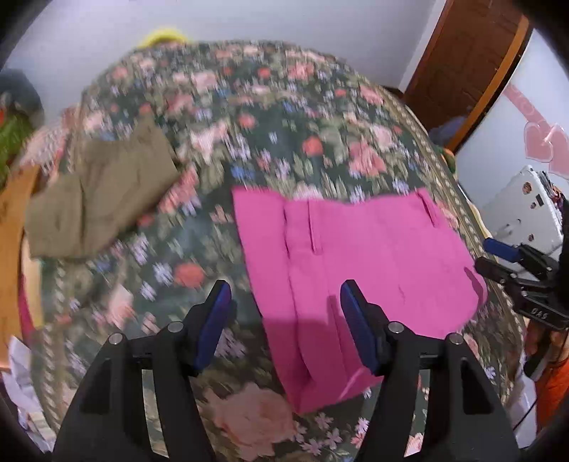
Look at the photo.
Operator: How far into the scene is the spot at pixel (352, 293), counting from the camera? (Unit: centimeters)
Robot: 9.8 cm.
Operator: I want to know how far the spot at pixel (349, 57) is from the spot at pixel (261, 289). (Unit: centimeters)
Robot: 185.9 cm.
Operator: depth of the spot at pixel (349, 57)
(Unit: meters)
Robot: 1.259 m.
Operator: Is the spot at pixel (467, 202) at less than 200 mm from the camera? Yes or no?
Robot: No.
